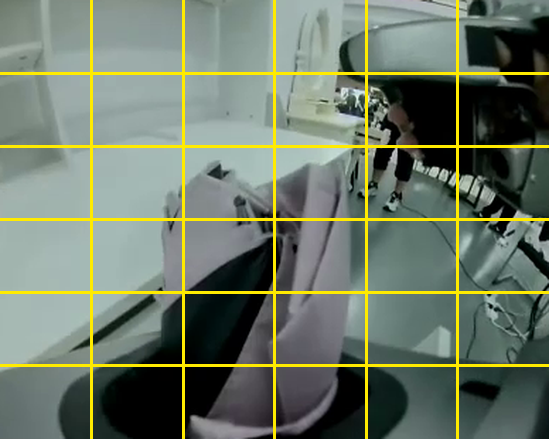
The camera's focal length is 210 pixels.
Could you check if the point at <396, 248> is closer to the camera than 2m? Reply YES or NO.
YES.

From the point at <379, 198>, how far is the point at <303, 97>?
1.39m.

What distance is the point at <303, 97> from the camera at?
1.46m.

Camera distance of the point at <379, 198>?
2.27m.

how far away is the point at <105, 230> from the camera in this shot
0.19m.

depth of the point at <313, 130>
1.34m.

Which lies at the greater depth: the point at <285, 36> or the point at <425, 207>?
The point at <425, 207>.

